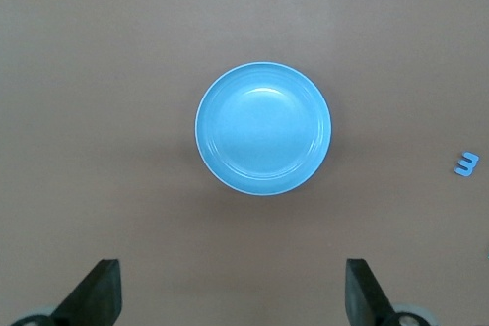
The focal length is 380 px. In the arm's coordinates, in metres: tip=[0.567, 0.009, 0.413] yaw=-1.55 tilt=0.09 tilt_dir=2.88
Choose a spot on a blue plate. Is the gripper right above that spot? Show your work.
Blue plate: at (262, 116)
Going straight down, the gripper lands at: (258, 116)
Error right in the image ≈ 0.006 m
Error up in the image ≈ 0.000 m
Image right, in the arm's axes = (cos(yaw), sin(yaw)) = (cos(-1.55), sin(-1.55)) = (0.021, -1.000)
Image up, in the arm's axes = (-sin(yaw), cos(yaw)) = (1.000, 0.021)
Move = error right × image right + error up × image up = 0.006 × (0.021, -1.000) + 0.000 × (1.000, 0.021) = (0.000, -0.006) m
Goal = tip + move = (0.567, 0.009) + (0.000, -0.006) = (0.567, 0.003) m
Distance to move = √(0.000² + (-0.006)²) = 0.006 m
Lined up (within 0.02 m)? 0.006 < 0.02, so yes
